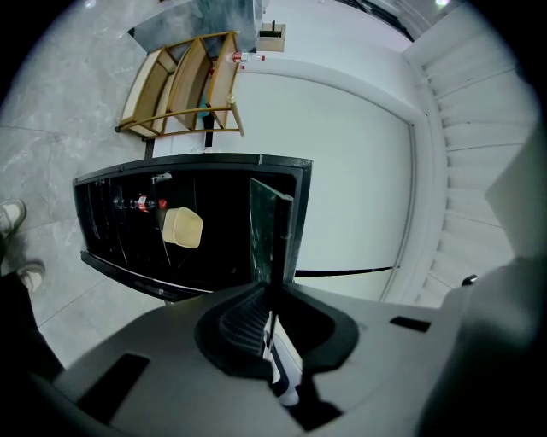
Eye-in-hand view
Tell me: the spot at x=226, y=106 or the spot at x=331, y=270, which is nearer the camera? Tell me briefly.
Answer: I'd say the spot at x=226, y=106.
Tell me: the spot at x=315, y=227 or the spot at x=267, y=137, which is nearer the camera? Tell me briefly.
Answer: I'd say the spot at x=267, y=137.
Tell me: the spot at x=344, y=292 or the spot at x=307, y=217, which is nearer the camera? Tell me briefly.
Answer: I'd say the spot at x=307, y=217.
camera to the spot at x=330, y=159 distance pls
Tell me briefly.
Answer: Close to 92.9 cm.
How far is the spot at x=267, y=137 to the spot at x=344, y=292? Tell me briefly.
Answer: Looks like 166.7 cm.
